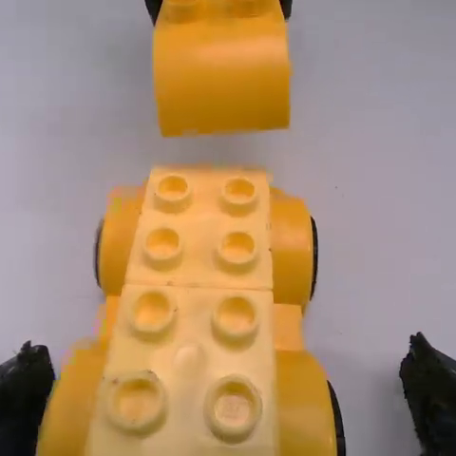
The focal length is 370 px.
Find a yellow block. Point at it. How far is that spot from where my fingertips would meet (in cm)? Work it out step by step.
Where the fingertips would meet: at (222, 366), depth ≈ 9.5 cm
Yellow block: at (222, 66), depth ≈ 9.2 cm
Ahead = object depth - fingertip depth = 9.2 - 9.5 = -0.3 cm
Right of the fingertips ≈ 0.0 cm
Down from the fingertips ≈ -7.6 cm
Distance = sqrt(ahead^2 + right^2 + down^2) = sqrt((-0.3)^2 + 0.0^2 + (-7.6)^2) = 7.6 cm
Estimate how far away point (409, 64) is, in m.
0.210
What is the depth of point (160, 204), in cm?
9.1
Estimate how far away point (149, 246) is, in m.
0.083
